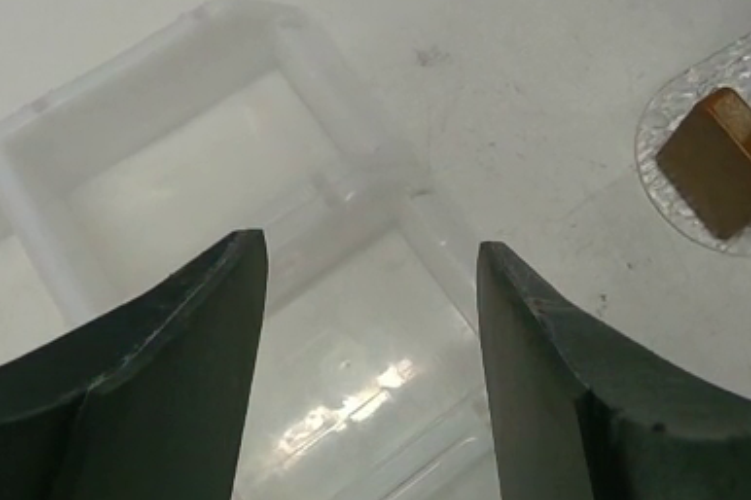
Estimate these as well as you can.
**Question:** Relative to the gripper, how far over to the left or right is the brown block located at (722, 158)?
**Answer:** 16.2 centimetres right

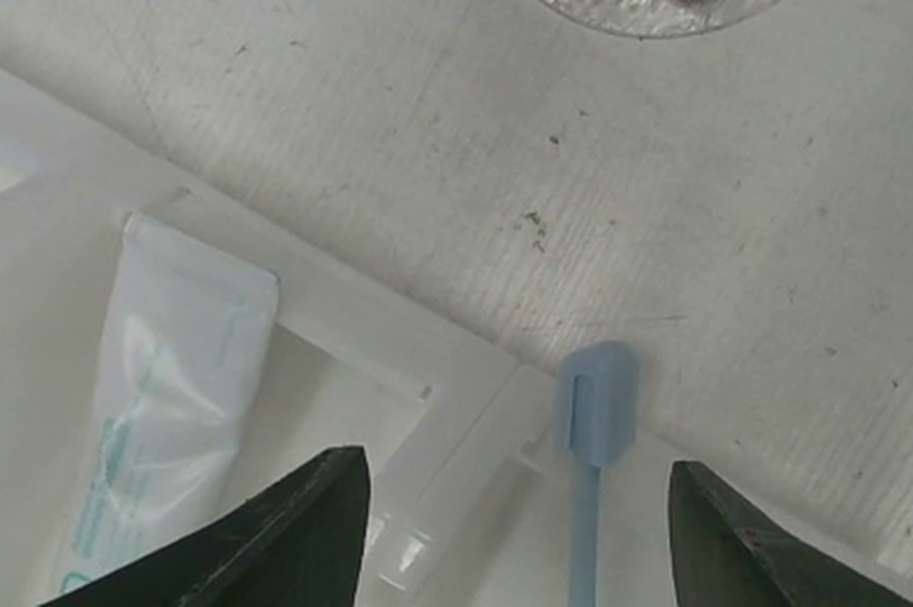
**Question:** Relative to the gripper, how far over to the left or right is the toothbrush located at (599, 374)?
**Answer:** 1.7 centimetres right

